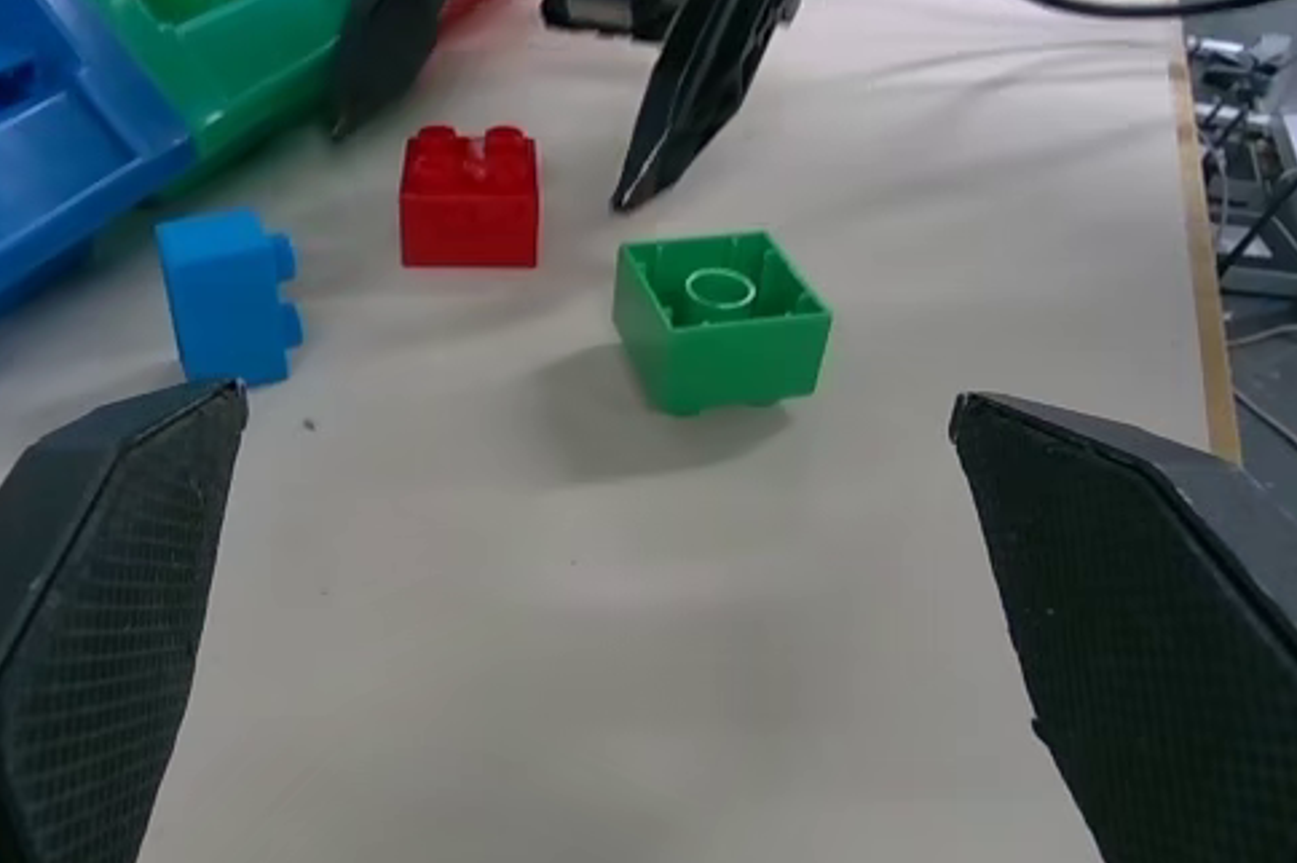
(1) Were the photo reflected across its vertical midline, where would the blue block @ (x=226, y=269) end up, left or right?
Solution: Right
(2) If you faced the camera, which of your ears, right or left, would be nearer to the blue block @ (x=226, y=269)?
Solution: Right
